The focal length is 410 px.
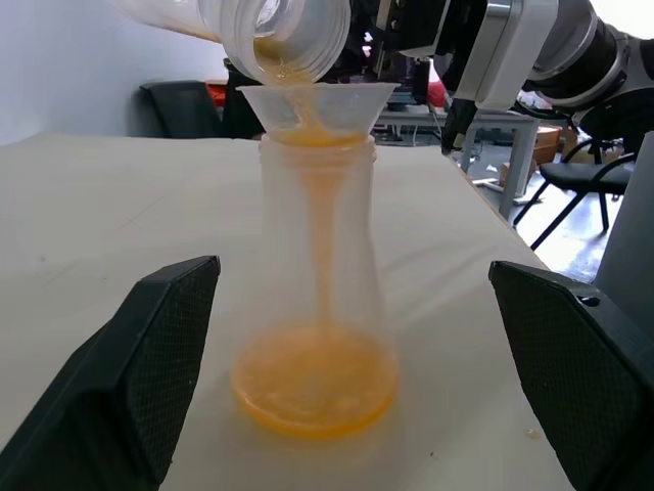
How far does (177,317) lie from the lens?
0.07 metres

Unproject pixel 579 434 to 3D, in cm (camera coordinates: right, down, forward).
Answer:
(4.3, 3.2, 6.8)

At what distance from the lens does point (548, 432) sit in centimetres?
7.8

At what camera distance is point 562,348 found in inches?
2.87

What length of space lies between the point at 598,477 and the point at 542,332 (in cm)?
2.5

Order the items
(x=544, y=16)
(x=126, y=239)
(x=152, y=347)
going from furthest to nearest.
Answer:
(x=126, y=239) → (x=544, y=16) → (x=152, y=347)

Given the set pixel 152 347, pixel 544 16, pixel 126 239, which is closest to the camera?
pixel 152 347

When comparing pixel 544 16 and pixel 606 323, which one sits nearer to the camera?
pixel 606 323

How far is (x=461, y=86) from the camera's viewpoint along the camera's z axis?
0.552 ft

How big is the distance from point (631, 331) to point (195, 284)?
0.08m

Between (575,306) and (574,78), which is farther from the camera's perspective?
(574,78)

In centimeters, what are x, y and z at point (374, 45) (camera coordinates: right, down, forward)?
(2.0, -8.7, 17.1)

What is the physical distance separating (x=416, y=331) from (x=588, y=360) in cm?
19.0

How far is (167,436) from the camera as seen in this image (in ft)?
0.23

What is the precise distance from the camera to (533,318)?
0.08 metres

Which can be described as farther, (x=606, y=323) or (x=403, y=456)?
(x=403, y=456)

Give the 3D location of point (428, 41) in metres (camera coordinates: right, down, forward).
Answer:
(0.041, -0.084, 0.163)

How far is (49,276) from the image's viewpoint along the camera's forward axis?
31.2 cm

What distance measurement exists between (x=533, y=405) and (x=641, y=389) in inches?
1.12

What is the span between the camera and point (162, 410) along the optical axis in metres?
0.07

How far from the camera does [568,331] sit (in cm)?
7.2

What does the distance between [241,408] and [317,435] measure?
0.04 meters

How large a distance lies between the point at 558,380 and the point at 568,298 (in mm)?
15
